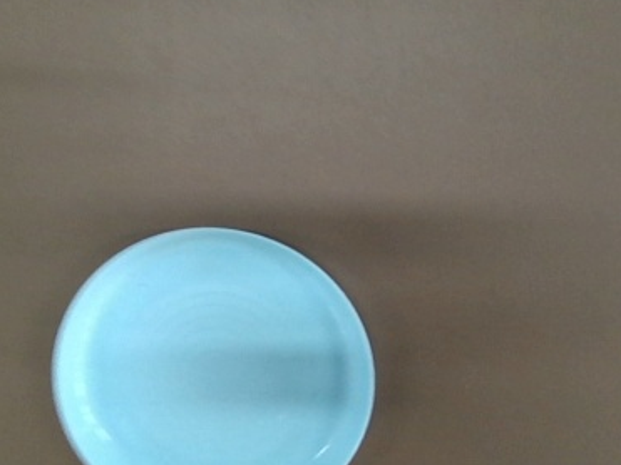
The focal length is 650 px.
Estimate depth: the spot at (573, 288). Give it in meters. Leave out the unit. 0.378
What's the distance to the spot at (193, 24) from the camera position (meters)? Leave out the unit. 0.351
Could you work out the distance between the spot at (92, 403) and the spot at (427, 353) (meters)? Leave out the unit. 0.202
In this picture, how far from the camera is the spot at (308, 370) (meters)? Leave out the unit. 0.378
